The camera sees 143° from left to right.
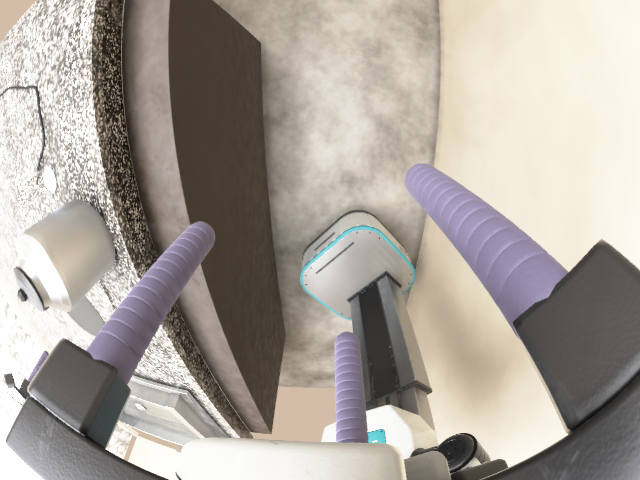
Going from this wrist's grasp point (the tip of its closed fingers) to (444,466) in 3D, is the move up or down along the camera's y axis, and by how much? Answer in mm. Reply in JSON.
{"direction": "down", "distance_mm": 40}

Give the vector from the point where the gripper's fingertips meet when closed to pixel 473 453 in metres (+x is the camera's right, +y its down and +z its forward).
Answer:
(0.288, 0.392, 0.160)

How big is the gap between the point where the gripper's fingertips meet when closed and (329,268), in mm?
1097

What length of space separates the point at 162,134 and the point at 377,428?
816mm

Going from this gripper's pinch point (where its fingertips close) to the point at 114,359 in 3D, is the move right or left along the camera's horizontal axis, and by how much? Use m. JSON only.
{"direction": "left", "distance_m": 0.060}

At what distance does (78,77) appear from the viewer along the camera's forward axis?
26.0cm

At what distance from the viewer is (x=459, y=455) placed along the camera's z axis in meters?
0.31

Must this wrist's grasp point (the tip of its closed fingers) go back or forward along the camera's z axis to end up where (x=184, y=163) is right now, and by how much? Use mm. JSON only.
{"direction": "forward", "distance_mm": 340}

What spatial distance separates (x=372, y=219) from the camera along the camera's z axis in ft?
4.01

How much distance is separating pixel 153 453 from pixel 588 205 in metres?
3.10

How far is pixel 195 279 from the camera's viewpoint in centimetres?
59.9

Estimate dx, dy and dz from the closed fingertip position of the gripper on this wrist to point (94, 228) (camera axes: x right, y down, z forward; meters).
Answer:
(-0.450, -0.033, 0.232)

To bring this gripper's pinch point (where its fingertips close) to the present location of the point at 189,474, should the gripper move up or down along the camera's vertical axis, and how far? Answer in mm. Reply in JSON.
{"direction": "down", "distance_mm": 32}

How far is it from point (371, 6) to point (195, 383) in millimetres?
1702

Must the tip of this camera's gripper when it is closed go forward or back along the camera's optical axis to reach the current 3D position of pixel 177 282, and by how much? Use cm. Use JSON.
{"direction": "back", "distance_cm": 5.0}

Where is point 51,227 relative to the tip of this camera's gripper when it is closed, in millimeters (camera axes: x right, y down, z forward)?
(-490, -33, 142)

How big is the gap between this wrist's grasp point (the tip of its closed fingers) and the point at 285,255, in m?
1.38

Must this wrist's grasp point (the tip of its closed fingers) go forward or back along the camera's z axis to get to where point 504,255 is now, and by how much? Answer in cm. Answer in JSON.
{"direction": "back", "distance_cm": 9.7}

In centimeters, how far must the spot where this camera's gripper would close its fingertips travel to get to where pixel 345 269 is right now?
110.4

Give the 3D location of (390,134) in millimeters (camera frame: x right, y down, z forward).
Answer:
(346, -517, 1155)
